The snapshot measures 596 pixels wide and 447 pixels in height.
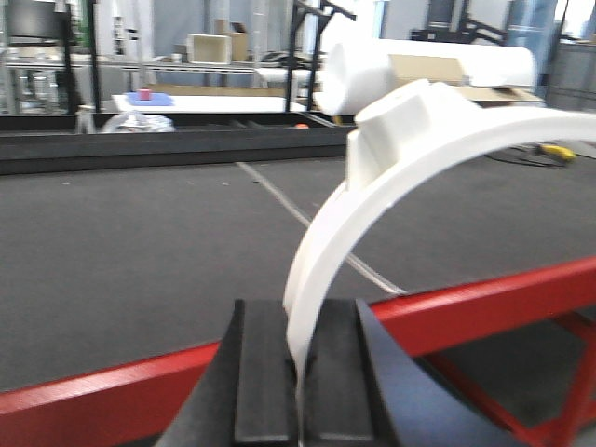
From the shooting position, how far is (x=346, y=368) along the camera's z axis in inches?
3.57

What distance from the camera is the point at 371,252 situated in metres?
0.918

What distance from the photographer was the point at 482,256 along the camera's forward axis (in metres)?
0.927

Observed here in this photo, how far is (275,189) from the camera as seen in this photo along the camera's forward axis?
1.233 meters

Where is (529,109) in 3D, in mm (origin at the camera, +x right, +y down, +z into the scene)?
(57, -24, 112)

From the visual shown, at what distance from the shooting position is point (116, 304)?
2.299 feet

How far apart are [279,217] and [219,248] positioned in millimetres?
205

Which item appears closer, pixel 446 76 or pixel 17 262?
pixel 17 262

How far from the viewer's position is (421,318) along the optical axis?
750 mm

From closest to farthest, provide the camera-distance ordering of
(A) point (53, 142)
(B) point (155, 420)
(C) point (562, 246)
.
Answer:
(B) point (155, 420)
(C) point (562, 246)
(A) point (53, 142)

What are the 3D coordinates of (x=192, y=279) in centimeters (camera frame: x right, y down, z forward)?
(-17.4, 12.1, 78.1)

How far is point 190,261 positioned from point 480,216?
2.338 ft

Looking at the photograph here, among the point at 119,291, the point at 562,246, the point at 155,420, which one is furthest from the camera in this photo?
the point at 562,246

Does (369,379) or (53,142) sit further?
(53,142)

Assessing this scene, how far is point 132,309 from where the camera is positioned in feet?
2.263

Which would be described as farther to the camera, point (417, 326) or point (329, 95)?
point (329, 95)

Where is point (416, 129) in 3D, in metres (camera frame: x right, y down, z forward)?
(0.029, -0.018, 0.109)

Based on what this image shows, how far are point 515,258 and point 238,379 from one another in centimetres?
95.4

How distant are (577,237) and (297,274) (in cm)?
112.3

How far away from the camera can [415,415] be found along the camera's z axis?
7.1cm

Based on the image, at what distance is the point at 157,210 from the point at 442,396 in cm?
103.8

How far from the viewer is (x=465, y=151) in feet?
0.348

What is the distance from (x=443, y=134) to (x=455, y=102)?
13 mm
